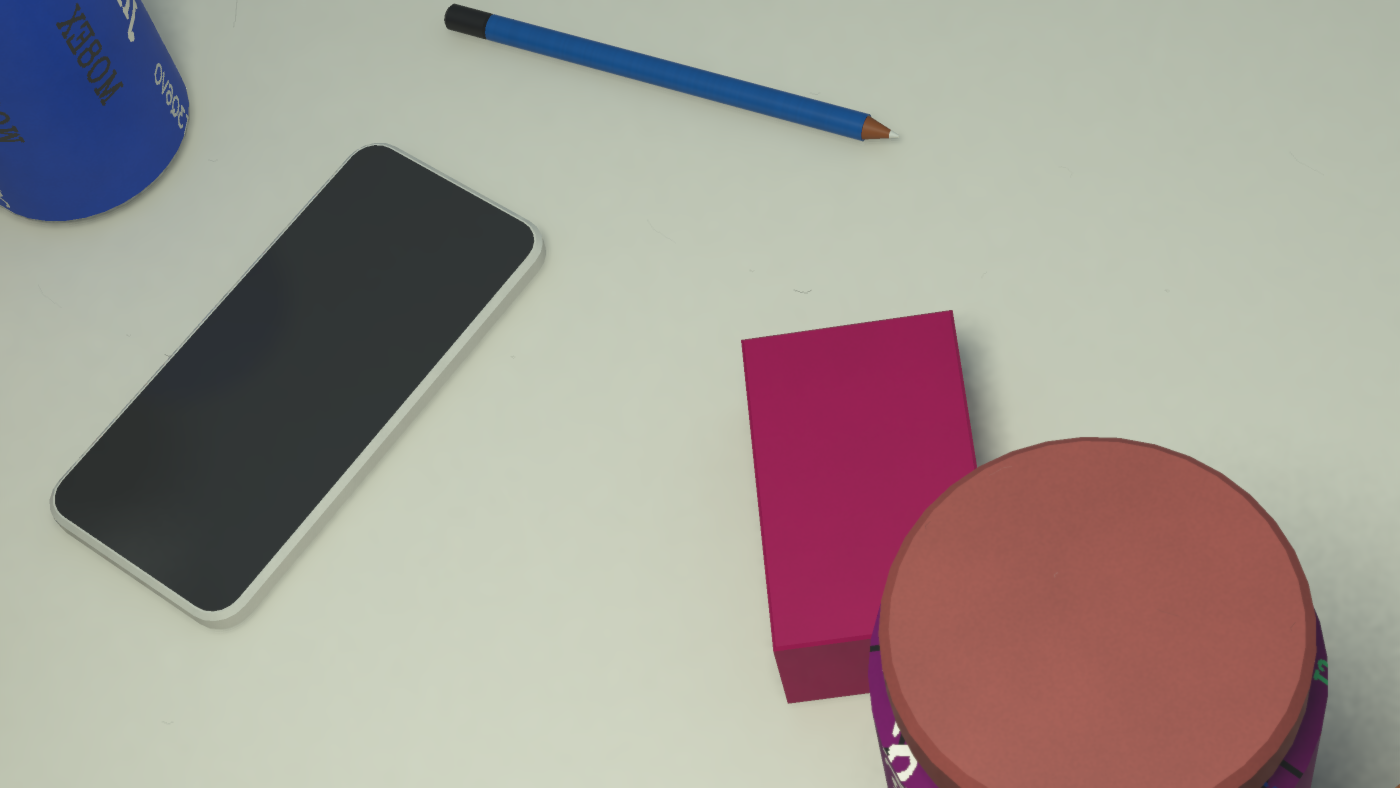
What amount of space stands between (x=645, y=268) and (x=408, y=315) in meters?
0.066

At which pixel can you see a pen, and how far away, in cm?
(666,74), 71.1 cm

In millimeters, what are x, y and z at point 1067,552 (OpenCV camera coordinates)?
(67, 29, 458)

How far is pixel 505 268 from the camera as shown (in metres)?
0.684

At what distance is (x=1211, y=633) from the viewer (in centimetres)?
44.6

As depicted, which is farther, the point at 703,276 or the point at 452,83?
the point at 452,83

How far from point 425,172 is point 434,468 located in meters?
0.091

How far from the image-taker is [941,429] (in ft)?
2.006

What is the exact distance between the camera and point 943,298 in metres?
0.669

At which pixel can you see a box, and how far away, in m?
(847, 478), 0.608 m

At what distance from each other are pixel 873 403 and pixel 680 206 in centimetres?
10.7

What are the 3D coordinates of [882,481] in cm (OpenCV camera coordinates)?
(4.4, 2.1, 60.7)

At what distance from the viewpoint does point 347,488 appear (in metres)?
0.660

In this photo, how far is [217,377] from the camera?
679 mm

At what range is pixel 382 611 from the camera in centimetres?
64.6

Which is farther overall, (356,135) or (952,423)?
(356,135)

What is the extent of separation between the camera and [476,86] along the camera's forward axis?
72.7cm

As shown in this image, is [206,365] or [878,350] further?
[206,365]

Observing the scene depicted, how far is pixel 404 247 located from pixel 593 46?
83mm
